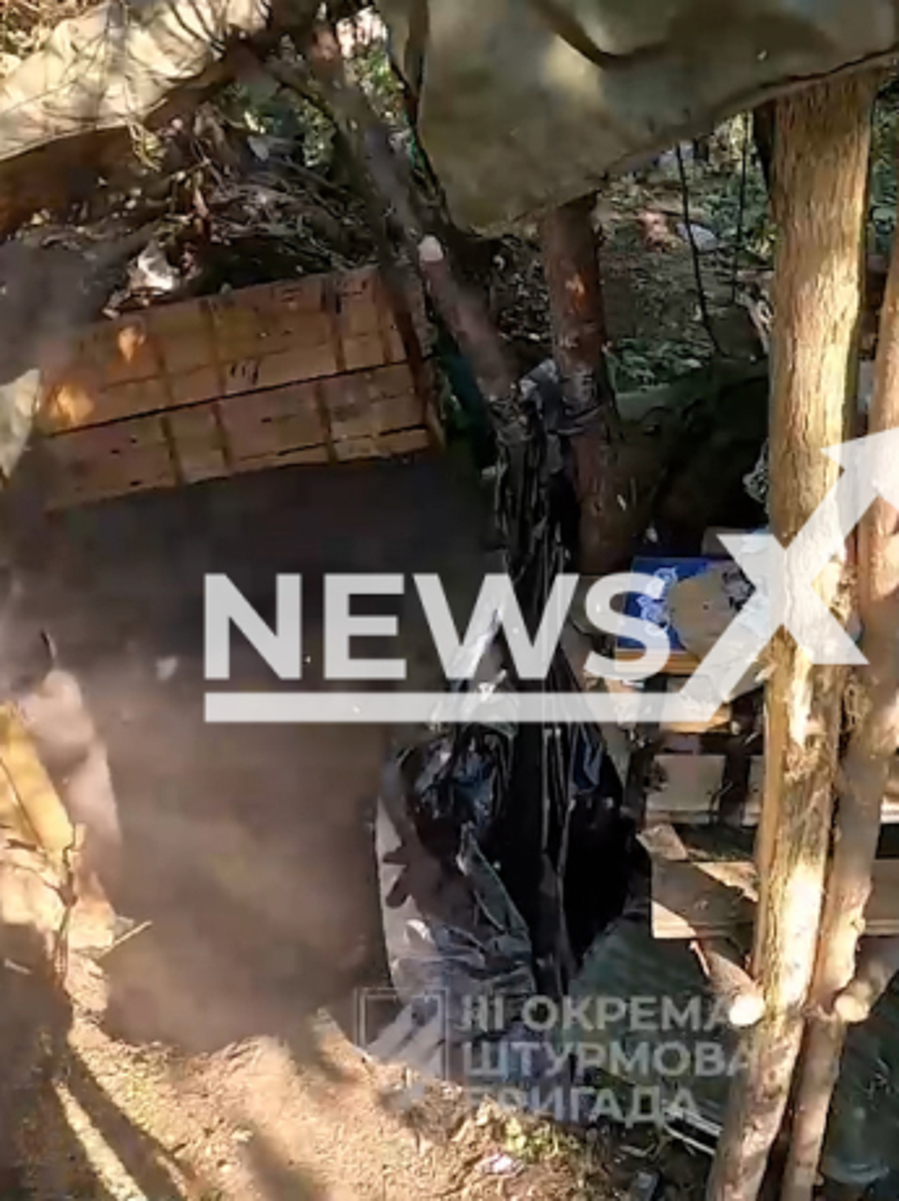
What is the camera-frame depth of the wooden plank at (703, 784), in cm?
259.6
